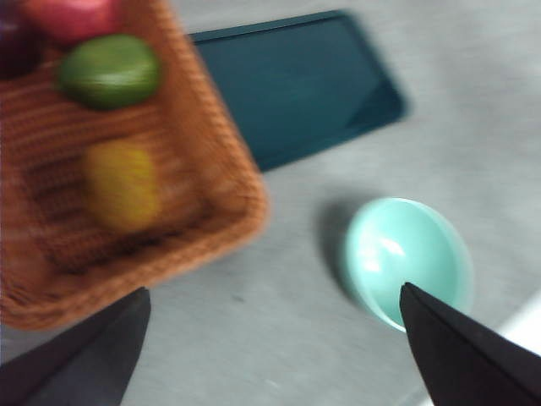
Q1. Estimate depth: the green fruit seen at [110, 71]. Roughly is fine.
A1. 0.30 m

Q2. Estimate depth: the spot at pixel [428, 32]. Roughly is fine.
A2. 0.55 m

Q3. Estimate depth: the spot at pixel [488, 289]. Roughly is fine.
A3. 0.44 m

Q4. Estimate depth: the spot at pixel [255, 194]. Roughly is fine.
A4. 0.30 m

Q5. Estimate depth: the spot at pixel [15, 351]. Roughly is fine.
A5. 0.27 m

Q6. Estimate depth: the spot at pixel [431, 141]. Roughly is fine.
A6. 0.48 m

